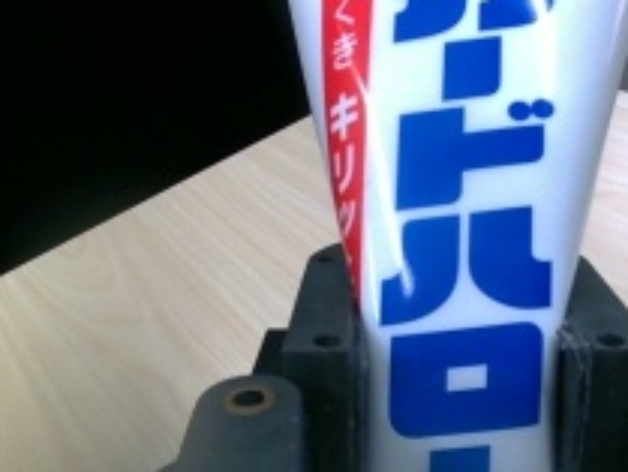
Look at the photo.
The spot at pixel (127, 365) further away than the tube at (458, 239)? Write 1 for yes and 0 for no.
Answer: 1
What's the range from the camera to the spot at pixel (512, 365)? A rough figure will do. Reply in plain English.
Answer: Roughly 8 centimeters.
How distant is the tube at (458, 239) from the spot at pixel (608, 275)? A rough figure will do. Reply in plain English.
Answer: About 26 centimeters apart.
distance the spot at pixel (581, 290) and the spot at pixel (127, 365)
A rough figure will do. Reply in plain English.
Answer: 29 centimeters or so.
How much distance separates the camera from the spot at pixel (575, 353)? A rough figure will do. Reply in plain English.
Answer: Looks like 8 centimeters.
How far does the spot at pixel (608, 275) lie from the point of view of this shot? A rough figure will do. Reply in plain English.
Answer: Around 30 centimeters.
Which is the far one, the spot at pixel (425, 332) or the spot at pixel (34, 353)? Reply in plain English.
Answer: That would be the spot at pixel (34, 353).
